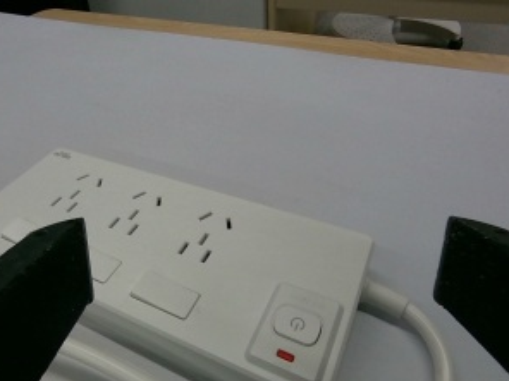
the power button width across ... 13 mm
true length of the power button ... 18 mm
